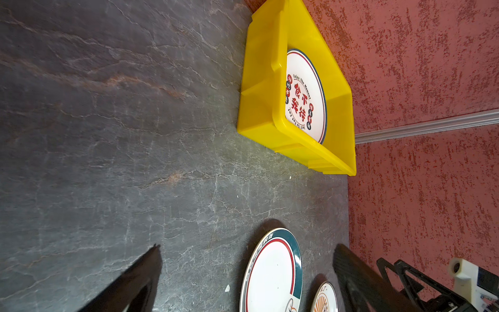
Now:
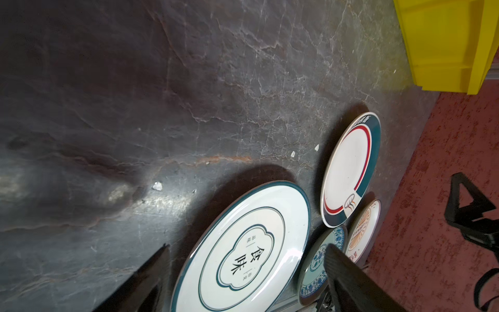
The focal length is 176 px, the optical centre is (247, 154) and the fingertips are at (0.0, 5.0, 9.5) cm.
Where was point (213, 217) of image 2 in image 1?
out of view
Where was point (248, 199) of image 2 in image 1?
out of view
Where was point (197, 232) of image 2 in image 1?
out of view
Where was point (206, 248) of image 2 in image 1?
out of view
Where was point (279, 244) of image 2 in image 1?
out of view
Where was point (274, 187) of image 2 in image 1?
out of view
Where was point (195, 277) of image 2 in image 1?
out of view
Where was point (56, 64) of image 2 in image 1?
out of view
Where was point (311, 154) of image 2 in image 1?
[222, 299]
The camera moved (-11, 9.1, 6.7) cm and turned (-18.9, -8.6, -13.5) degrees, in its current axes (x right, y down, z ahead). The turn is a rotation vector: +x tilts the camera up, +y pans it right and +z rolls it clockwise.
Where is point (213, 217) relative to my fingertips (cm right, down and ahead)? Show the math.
Same point in image 1: out of view, so can't triangulate
Estimated depth ≈ 15.9 cm
Right of the camera ≈ -3.1 cm
Down from the camera ≈ 5.3 cm
Offset = (right, down, depth) - fingertips = (-3.1, 5.3, 15.9) - (0.0, 5.0, 9.5) = (-3.1, 0.3, 6.4) cm
Is that point where the fingertips would close? no
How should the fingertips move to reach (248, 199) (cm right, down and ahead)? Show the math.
Same point in image 1: out of view, so can't triangulate
Estimated depth ≈ 15.4 cm
Right of the camera ≈ 0.0 cm
Down from the camera ≈ 3.7 cm
Offset = (right, down, depth) - fingertips = (0.0, 3.7, 15.4) - (0.0, 5.0, 9.5) = (0.0, -1.3, 5.9) cm
Is that point where the fingertips would close? no
